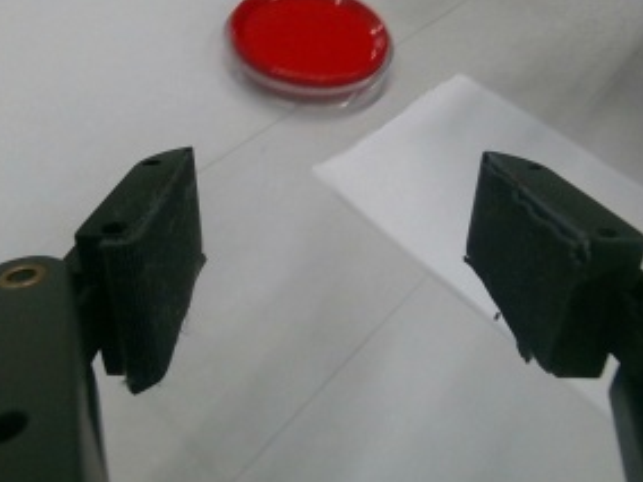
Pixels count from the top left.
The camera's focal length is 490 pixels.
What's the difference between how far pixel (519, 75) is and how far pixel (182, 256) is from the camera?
About 0.159m.
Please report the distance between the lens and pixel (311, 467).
About 0.140m.
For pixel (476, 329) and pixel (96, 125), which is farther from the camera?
Pixel (96, 125).
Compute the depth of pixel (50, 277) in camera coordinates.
About 0.072m.
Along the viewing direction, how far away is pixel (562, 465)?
About 0.150m.
